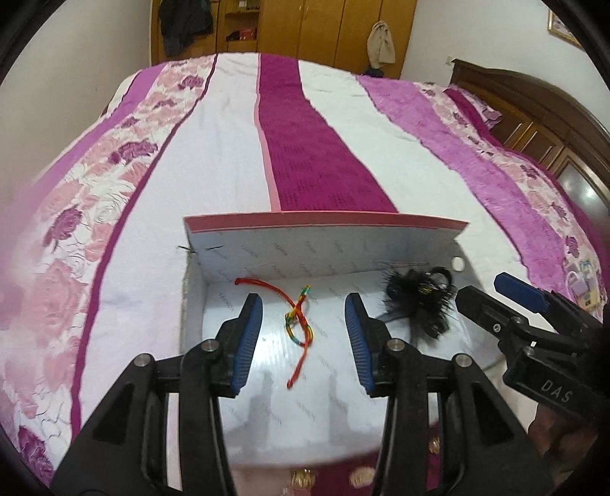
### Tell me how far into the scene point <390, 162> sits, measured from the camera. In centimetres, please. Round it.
44cm.

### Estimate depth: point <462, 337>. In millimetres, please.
199mm.

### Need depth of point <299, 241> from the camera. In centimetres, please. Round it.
19cm.

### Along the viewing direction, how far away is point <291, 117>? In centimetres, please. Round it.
54cm.

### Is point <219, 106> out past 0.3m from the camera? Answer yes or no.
Yes.

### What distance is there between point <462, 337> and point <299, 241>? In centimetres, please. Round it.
21cm.

